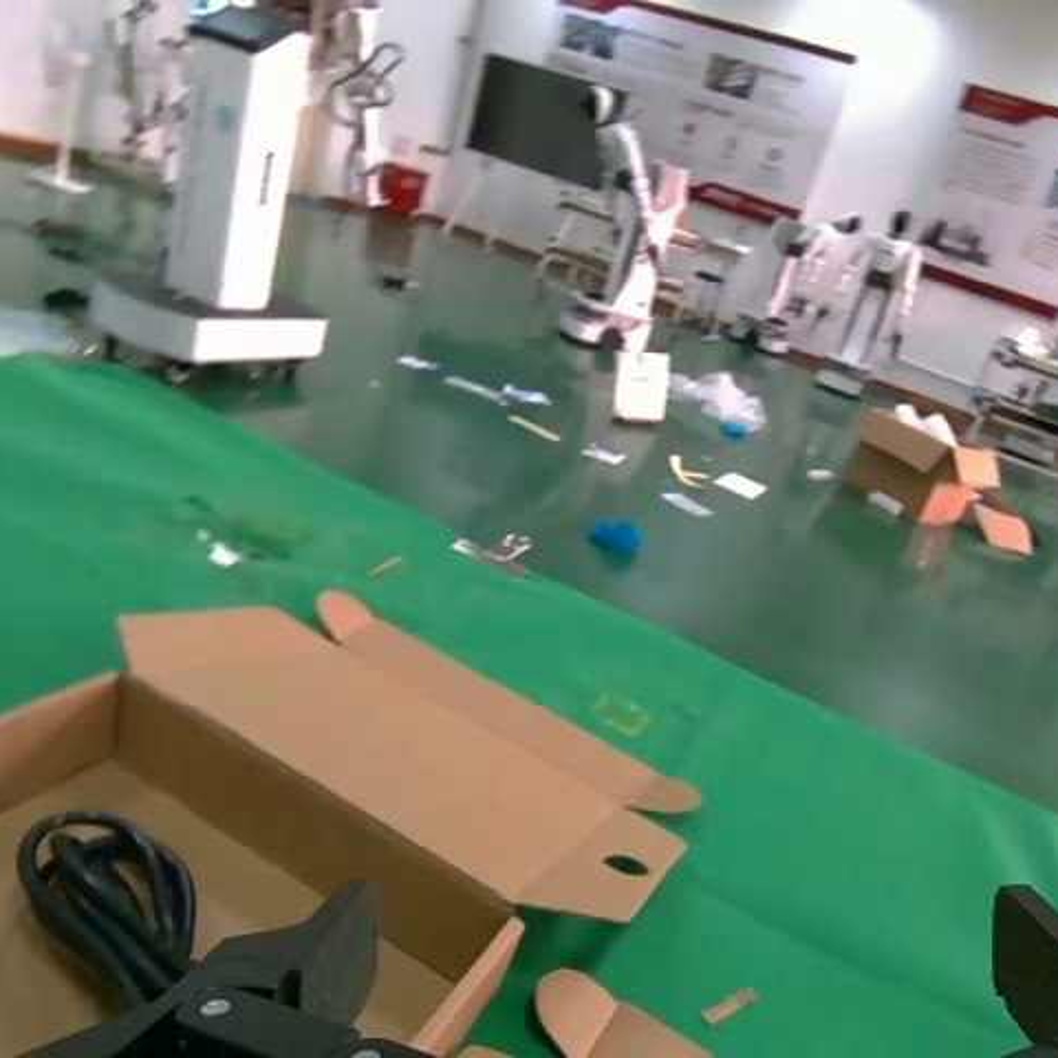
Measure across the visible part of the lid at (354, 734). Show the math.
Real span ~ 31.8 cm
Endpoints: (141, 617), (647, 896)
Span in pixels = sqrt((647 - 141)**2 + (896 - 617)**2) = 578 px
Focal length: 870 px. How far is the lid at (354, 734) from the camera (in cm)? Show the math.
Depth = focal length * real span / span in pixels = 870 * 31.8 / 578 = 47.9 cm
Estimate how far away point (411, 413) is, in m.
3.486
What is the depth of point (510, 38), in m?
7.199
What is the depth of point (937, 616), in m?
3.481
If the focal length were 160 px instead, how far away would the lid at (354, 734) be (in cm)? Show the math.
Depth = focal length * real span / span in pixels = 160 * 31.8 / 578 = 8.8 cm
